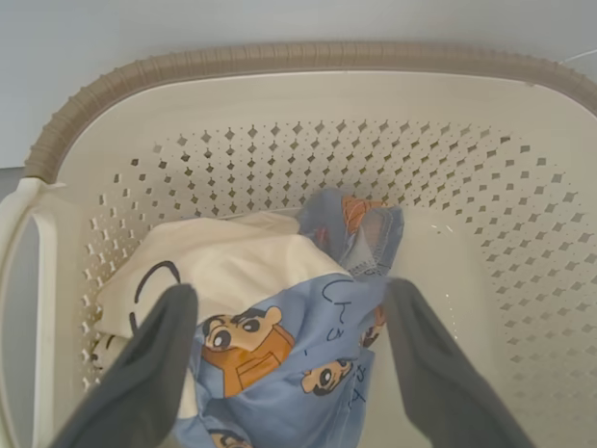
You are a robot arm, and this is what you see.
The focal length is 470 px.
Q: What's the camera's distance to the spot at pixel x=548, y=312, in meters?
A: 0.284
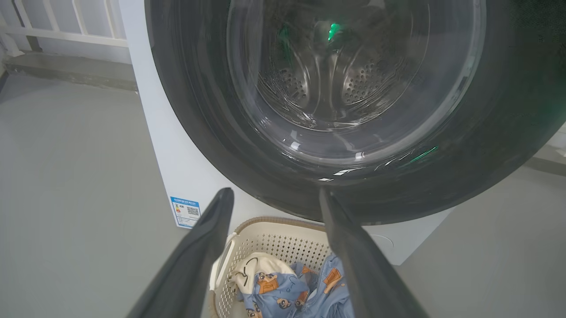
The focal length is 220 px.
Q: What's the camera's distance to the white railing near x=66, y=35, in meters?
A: 0.999
